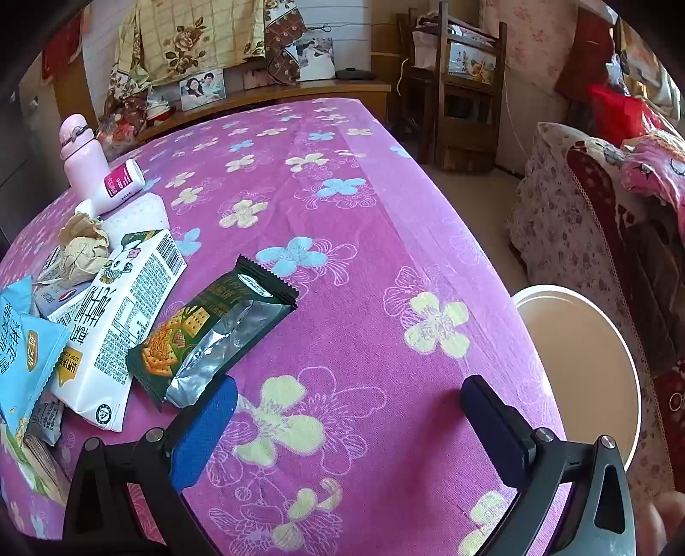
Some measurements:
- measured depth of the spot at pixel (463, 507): 7.7 centimetres.
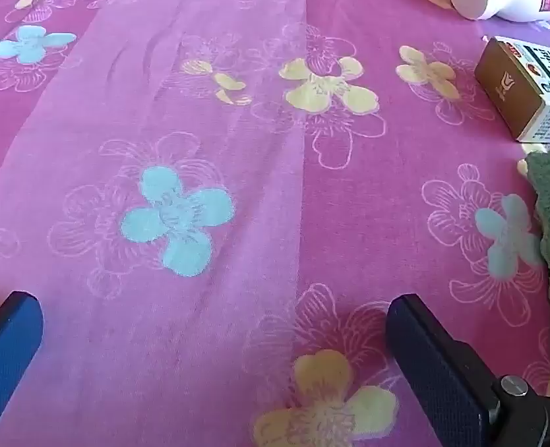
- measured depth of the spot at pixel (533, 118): 15.5 centimetres.
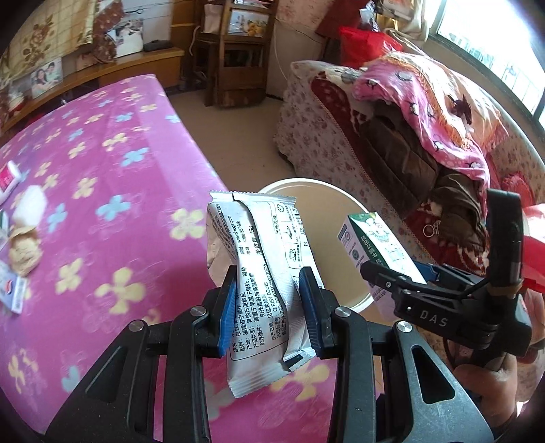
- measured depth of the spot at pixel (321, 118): 65.7 centimetres.
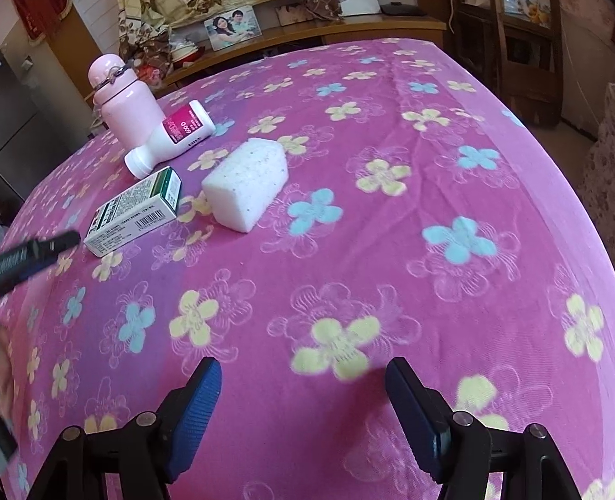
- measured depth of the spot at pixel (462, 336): 11.5 centimetres.
